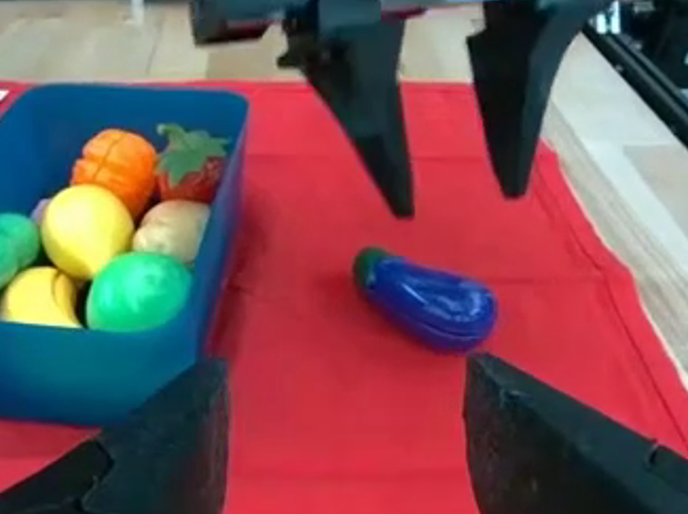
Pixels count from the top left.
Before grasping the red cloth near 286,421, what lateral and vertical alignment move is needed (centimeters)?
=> left: 0.4 cm, down: 9.5 cm
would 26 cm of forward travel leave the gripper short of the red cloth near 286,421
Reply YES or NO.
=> NO
